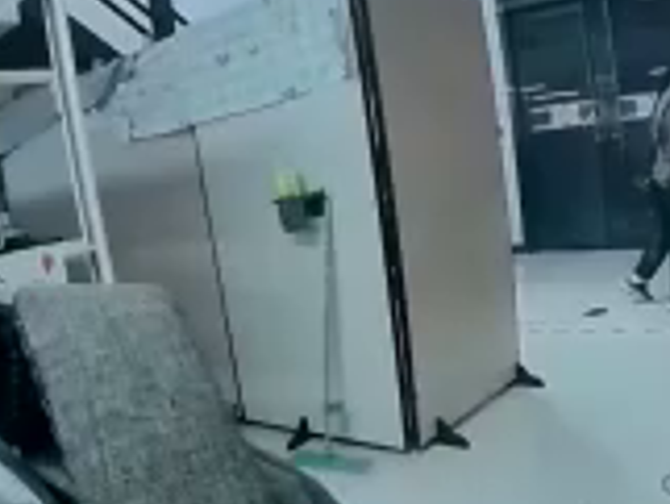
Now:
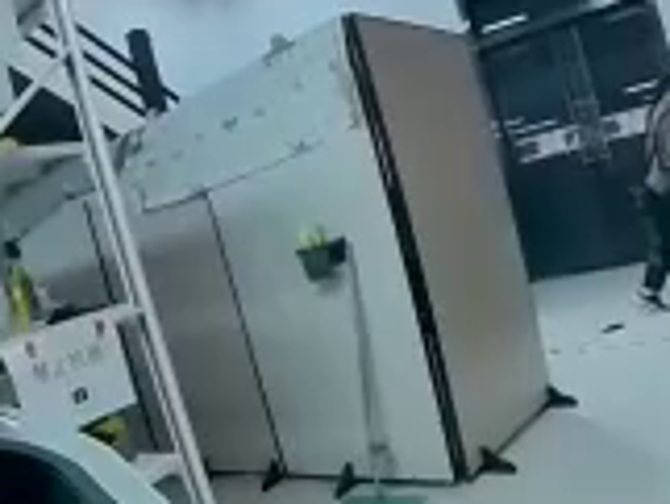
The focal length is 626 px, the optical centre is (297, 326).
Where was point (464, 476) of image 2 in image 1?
[415, 445]
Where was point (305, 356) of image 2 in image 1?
[273, 304]
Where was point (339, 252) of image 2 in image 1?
[317, 204]
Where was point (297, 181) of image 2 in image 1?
[284, 126]
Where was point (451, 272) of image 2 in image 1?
[428, 239]
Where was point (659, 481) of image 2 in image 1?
[609, 478]
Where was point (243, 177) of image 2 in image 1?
[231, 116]
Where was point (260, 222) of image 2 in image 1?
[242, 164]
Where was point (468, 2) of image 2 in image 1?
out of view
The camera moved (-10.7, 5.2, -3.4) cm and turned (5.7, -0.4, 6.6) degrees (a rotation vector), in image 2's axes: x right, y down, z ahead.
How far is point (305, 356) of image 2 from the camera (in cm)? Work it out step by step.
Match in image 1: (273, 304)
Lens distortion: small
Without the rotation = (273, 304) rotated by (-5.7, 0.4, -6.6) degrees = (279, 369)
Disparity in x = 279 - 305 = -26 px
Pixels from centre = 279 - 297 = -18 px
Depth = (focal length · move right - pixels from centre · move ahead) / disparity = (626 · (-10.7) - (-18) · (-3.4)) / (-26) = (-6698.2 - 61.2) / (-26) = -6759.4 / (-26) = 260.0 cm
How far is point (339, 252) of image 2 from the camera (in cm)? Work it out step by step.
Match in image 1: (317, 204)
Lens distortion: small
Without the rotation = (317, 204) rotated by (-5.7, 0.4, -6.6) degrees = (311, 266)
Disparity in x = 311 - 339 = -28 px
Pixels from centre = 311 - 297 = 14 px
Depth = (focal length · move right - pixels from centre · move ahead) / disparity = (626 · (-10.7) - 14 · (-3.4)) / (-28) = (-6698.2 - (-47.6)) / (-28) = -6650.6 / (-28) = 237.5 cm
